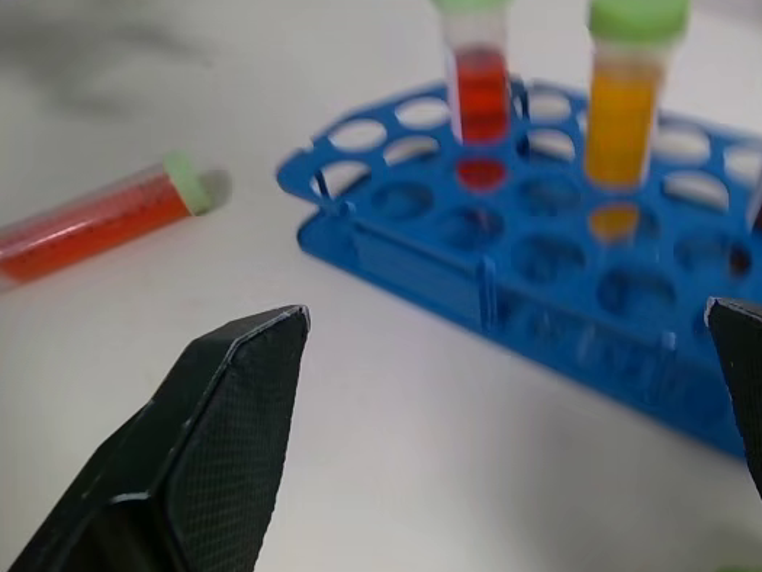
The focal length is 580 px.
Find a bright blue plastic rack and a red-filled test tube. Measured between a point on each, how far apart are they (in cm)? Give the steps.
Bright blue plastic rack: pixel (508, 260), depth: about 22.0 cm
Red-filled test tube: pixel (163, 195), depth: about 31.3 cm
Gap in the image plane: about 18.4 cm
Depth gap = 31.3 - 22.0 = 9.3 cm
Straight-line distance = sqrt(gap in the image plane^2 + depth gap^2) = sqrt(18.4^2 + 9.3^2) = 20.6 cm
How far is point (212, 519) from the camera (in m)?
0.064
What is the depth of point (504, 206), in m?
0.243
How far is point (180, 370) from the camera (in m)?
0.071
